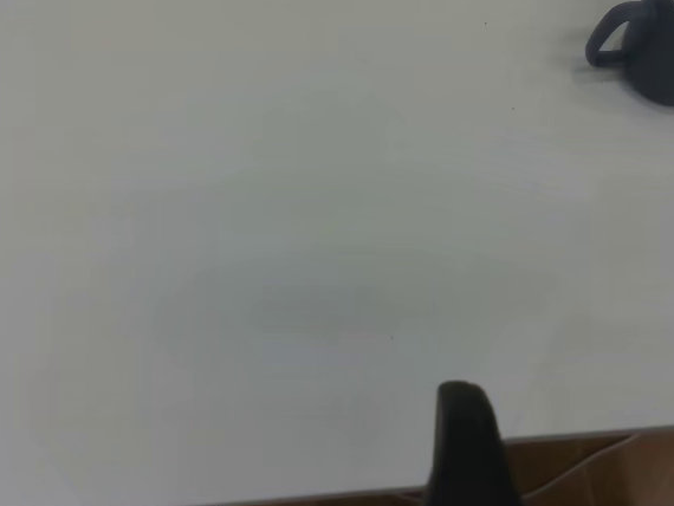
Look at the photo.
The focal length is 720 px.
[request] So how far away from us is the point at (x=289, y=318) in this picture in centimeters?
[reply] 49.7 cm, roughly.
[request] From this vantage point, how far off is the point at (x=594, y=186) in centimeters?
[reply] Its depth is about 54.1 cm.
[request] Camera-to-point at (x=173, y=133) range in centimeters?
[reply] Close to 56.8 cm.
[request] In terms of depth, which comes first from the camera: the point at (x=276, y=432) or the point at (x=477, y=183)?
[reply] The point at (x=276, y=432) is closer to the camera.
